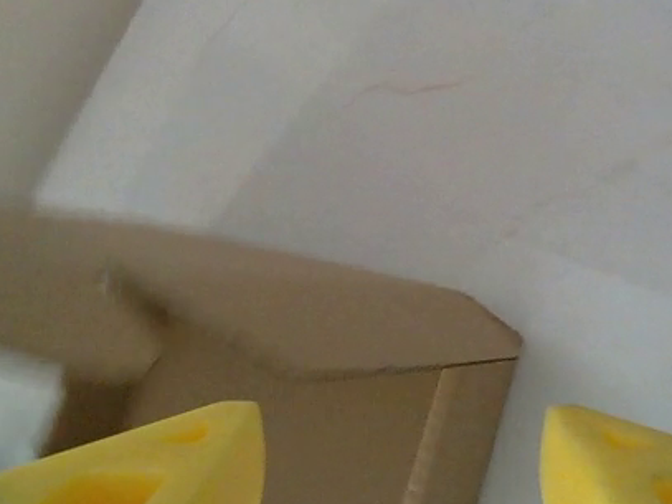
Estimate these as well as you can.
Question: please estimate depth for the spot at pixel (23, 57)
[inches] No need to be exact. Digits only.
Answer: 28

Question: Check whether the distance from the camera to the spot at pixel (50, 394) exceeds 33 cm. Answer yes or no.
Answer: yes

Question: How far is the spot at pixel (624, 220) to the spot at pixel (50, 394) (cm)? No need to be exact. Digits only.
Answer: 47

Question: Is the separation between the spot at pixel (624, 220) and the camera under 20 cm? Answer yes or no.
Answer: no

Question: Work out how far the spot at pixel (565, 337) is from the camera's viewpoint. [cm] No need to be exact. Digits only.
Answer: 29

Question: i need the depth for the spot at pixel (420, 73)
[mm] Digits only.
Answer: 402

